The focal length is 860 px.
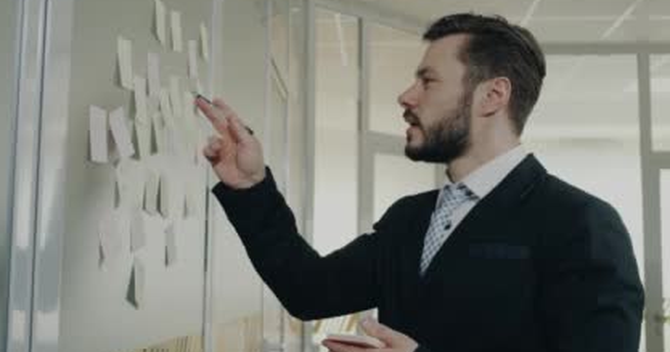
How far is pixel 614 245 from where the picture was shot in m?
1.29

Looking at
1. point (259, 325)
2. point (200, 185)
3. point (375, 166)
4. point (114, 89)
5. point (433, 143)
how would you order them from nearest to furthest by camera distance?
point (114, 89) → point (433, 143) → point (200, 185) → point (259, 325) → point (375, 166)

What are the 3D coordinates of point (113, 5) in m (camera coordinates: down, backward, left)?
(-0.25, -1.24, 0.32)

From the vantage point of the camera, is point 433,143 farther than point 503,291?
Yes

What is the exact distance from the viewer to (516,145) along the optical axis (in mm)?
1640

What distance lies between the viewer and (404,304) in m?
1.45

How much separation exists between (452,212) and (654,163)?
5.79 metres

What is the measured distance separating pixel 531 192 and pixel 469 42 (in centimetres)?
37

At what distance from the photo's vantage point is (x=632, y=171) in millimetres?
6936

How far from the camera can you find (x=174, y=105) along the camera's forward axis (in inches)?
63.0

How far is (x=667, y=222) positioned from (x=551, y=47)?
1626mm

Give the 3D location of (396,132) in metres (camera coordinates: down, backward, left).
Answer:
(-0.31, -6.21, -0.44)

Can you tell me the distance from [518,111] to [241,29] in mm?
1102

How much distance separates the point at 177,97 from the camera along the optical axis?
1.63 meters

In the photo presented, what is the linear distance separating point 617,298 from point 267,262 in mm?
620

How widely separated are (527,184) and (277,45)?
7.59 feet

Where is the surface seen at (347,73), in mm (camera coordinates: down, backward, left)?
(-708, -5940, -87)

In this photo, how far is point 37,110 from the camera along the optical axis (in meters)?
0.94

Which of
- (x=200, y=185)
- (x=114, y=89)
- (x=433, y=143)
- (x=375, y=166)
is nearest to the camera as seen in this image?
(x=114, y=89)

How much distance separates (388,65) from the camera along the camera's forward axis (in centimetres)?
636

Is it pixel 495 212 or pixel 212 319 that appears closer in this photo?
pixel 495 212

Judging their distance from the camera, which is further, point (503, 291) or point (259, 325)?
point (259, 325)

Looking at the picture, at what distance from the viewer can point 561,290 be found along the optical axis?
127 centimetres
